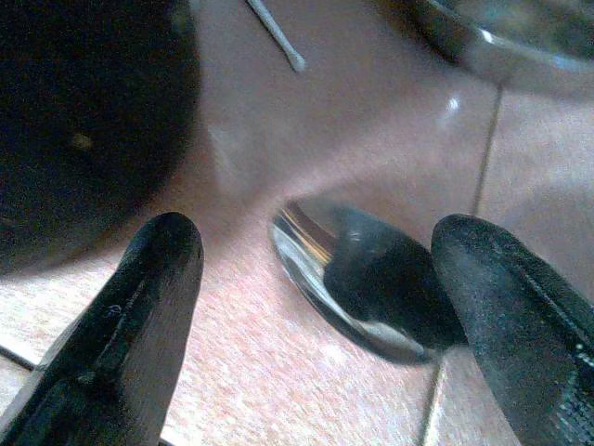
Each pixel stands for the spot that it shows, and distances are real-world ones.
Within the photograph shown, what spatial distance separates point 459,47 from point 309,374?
167 mm

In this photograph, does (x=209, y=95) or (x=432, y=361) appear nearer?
(x=432, y=361)

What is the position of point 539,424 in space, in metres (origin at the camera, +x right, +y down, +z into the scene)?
(0.042, 0.035, 0.064)

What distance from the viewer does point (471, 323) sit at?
85 millimetres

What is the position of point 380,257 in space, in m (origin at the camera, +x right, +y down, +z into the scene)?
(0.026, 0.011, 0.116)

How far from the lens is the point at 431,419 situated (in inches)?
4.25

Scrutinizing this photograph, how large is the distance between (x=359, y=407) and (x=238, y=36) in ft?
0.575

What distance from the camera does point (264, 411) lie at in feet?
0.346

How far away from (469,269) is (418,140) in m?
0.095

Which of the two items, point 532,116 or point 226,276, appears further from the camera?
point 532,116

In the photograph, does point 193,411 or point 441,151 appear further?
point 441,151

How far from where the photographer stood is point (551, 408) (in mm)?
62

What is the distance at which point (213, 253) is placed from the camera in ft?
0.422

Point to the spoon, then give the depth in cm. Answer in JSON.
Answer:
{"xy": [362, 280], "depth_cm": 11.2}

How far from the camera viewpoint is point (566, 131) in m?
0.180

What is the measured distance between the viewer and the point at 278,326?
118 mm

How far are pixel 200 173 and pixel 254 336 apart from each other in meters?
0.067

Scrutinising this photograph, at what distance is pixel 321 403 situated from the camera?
10.8 cm
